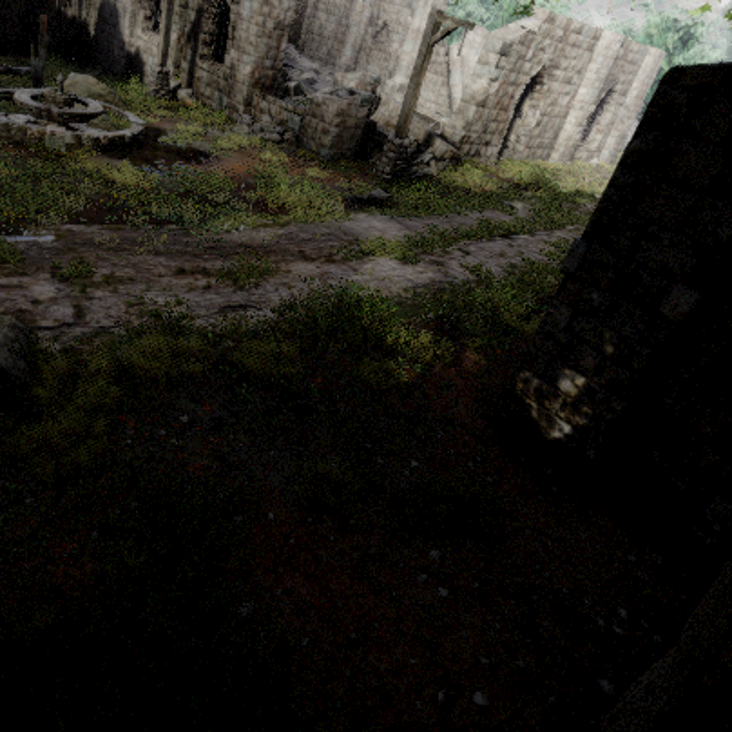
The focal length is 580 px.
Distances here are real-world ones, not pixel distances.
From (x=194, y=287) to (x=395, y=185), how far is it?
29.3ft

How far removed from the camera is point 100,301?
7789 mm

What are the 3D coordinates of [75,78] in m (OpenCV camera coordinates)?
(-8.88, -8.80, 16.08)

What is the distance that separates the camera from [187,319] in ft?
26.1

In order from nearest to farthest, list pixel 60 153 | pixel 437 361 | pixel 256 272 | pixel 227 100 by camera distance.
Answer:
pixel 437 361 → pixel 256 272 → pixel 60 153 → pixel 227 100

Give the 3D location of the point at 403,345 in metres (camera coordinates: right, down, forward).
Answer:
(0.55, -0.38, 8.89)

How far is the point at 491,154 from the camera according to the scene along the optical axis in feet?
76.6

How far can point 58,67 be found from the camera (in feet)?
68.1

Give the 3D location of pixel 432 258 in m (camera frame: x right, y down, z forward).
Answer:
(1.40, -2.37, 12.31)

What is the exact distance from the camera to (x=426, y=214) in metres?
14.7

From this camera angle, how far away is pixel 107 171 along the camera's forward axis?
11466 mm

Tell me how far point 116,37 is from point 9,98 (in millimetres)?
14096

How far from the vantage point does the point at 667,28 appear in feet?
107

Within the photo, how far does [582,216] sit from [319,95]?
9043 millimetres

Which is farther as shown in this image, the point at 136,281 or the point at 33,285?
the point at 136,281

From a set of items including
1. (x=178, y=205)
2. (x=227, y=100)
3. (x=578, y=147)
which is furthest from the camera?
(x=578, y=147)

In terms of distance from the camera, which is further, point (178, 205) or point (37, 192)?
point (178, 205)

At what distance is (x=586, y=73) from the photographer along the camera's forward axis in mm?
24694

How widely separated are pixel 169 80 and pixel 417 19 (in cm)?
1608

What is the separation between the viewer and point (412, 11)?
29825mm

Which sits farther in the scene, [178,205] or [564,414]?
[178,205]

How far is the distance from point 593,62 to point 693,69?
2244 cm

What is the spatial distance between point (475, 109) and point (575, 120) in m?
7.23
